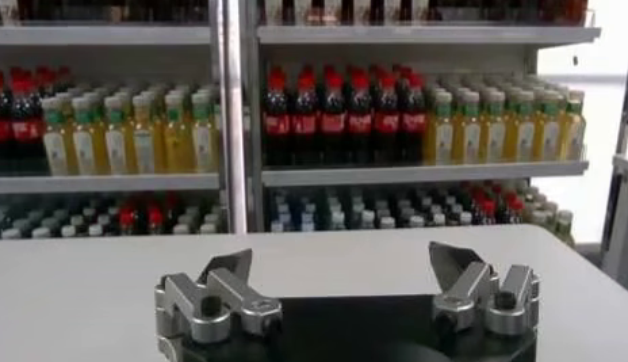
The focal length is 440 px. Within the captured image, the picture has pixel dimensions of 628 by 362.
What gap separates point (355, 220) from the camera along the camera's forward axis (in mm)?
1228

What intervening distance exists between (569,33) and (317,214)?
32.92 inches

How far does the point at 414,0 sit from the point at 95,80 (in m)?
0.994

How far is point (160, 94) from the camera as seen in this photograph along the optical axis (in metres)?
1.186

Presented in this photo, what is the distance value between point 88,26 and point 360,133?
71.3 cm

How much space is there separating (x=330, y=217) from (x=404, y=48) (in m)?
0.616

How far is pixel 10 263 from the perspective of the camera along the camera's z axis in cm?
56.2

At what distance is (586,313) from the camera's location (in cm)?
43.9

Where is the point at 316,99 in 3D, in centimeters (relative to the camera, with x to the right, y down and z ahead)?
(0.6, -21.1, 114.4)

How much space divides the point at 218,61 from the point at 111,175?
0.427 meters

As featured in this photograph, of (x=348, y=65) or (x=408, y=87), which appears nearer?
(x=408, y=87)

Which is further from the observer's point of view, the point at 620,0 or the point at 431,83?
the point at 620,0

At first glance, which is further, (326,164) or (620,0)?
(620,0)

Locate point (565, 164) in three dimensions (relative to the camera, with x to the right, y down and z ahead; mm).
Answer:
(682, -44, 1169)

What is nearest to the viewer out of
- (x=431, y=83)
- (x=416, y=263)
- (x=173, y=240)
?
(x=416, y=263)

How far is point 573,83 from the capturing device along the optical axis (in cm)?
163.6

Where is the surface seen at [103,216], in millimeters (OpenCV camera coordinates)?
(-580, 96, 1252)

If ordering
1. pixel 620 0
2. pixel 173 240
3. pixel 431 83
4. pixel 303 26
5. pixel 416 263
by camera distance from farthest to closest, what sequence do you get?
1. pixel 620 0
2. pixel 431 83
3. pixel 303 26
4. pixel 173 240
5. pixel 416 263

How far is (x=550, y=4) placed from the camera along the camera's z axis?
3.668ft

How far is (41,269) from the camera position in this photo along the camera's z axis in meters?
0.547

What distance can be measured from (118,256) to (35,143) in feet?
2.433

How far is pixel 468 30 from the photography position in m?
1.079

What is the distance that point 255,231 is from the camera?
1103 mm
